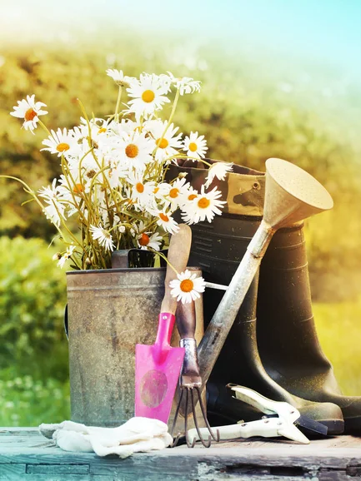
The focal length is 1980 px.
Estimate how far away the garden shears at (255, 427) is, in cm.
291.4
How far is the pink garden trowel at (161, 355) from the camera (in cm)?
292.5
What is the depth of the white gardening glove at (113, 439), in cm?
279.7
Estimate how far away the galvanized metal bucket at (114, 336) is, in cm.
296.5
